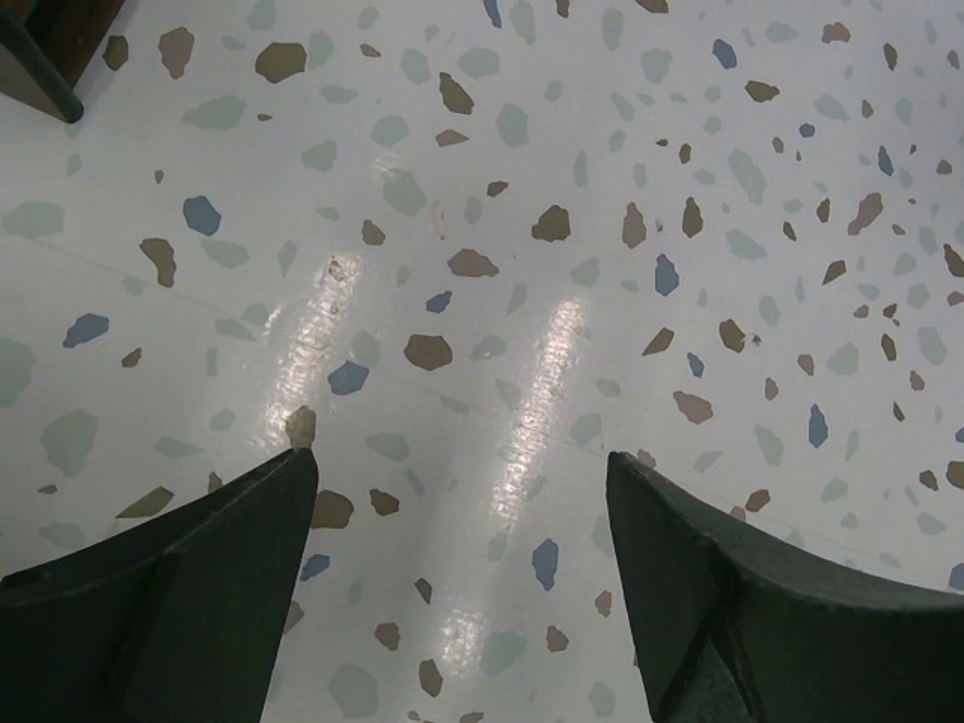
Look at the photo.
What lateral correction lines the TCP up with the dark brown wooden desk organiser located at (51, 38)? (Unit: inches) My estimate is 5.6in left.
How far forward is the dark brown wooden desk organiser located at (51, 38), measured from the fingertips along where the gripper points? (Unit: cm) Roughly 14.0cm ahead of the tips.
